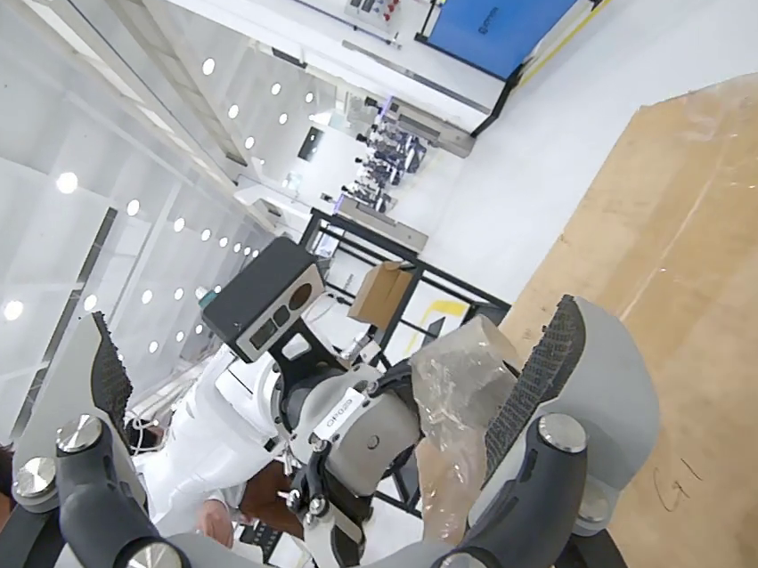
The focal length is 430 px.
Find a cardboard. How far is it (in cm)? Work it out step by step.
Pixel: (383, 287)
Opposite edges: (366, 322), (396, 263)
Span in pixels = sqrt((396 - 366)^2 + (322 - 263)^2) = 66 px
Actual span ≈ 22.3 cm
Distance from the camera = focal length * actual span / span in pixels = 430 * 22.3 / 66 = 145.3 cm
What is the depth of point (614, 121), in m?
1.877
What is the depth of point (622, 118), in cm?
181.5
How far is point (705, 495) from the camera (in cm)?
12.4
